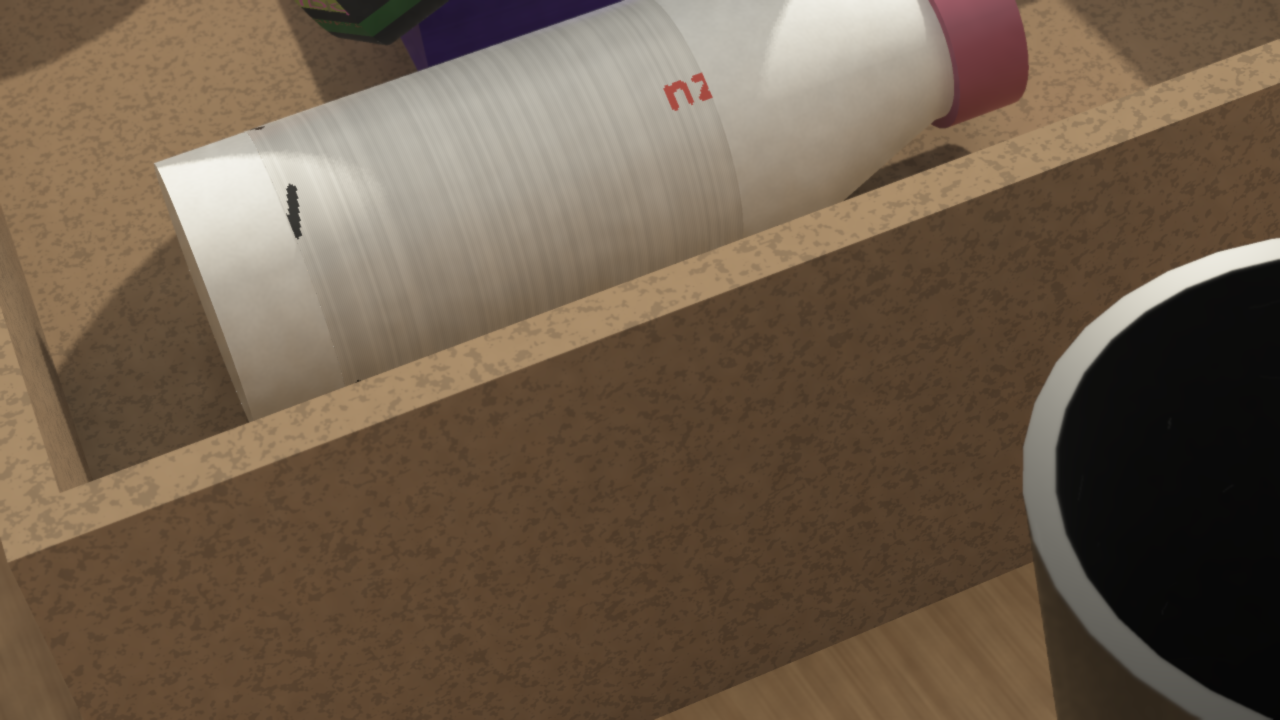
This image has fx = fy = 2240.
What is the depth value of the bottle seen at column 557, row 171? No need to be exact. Answer in a sentence.
In camera coordinates, the bottle seen at column 557, row 171 has a depth of 0.34m.
The spot at column 216, row 334 is how far from the camera? No need to be exact. Answer in a sentence.
The camera sees the spot at column 216, row 334 at a depth of 0.36m.
The spot at column 581, row 604 and the spot at column 1167, row 490: which of them is farther from the lens? Answer in a sentence.
Between the spot at column 581, row 604 and the spot at column 1167, row 490, the object deeper in the scene is the spot at column 581, row 604.
is the spot at column 1108, row 645 nearer to camera compared to the spot at column 367, row 411
Reply YES or NO.
YES
